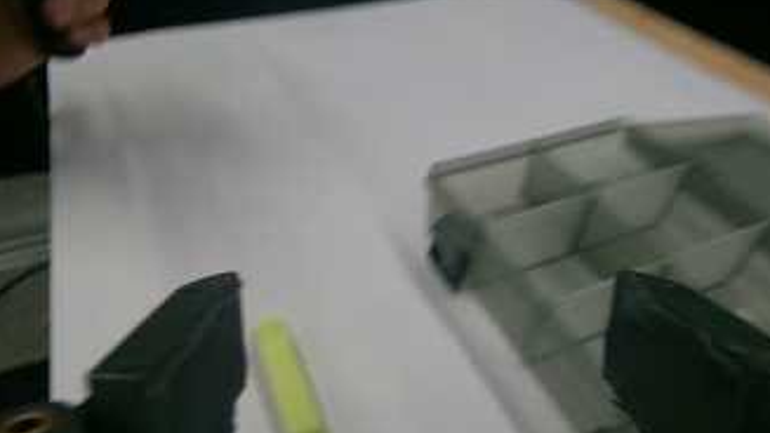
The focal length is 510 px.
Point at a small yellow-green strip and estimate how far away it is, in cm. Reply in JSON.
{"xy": [300, 417], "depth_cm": 19.7}
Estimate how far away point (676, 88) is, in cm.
40.6
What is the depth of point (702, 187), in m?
0.257
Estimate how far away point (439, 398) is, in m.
0.213
